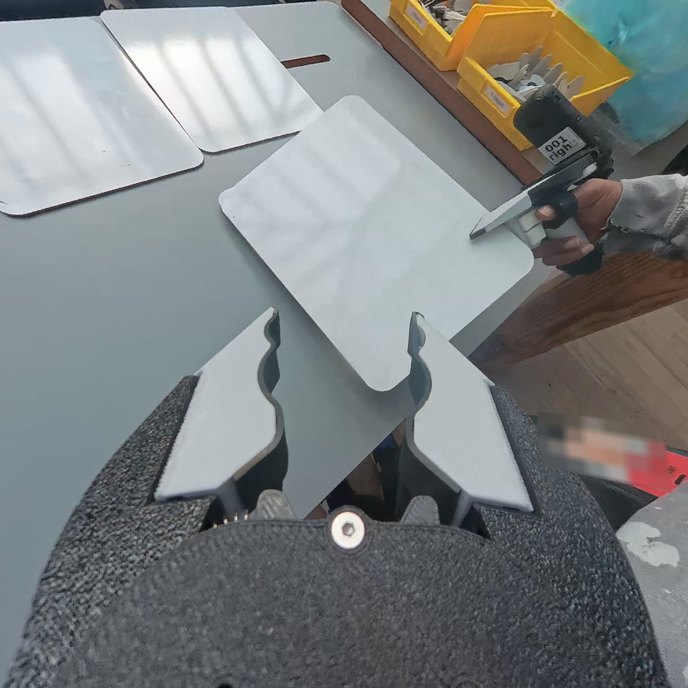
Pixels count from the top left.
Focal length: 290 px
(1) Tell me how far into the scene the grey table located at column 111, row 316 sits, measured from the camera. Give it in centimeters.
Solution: 30.1
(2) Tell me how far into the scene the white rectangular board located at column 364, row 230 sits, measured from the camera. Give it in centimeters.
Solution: 36.2
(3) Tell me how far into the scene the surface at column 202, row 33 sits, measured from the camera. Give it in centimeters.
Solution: 49.4
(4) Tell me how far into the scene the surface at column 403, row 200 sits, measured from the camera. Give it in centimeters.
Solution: 36.1
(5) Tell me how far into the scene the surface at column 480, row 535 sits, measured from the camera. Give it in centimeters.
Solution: 5.6
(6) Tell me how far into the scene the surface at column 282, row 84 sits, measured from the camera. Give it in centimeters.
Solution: 49.9
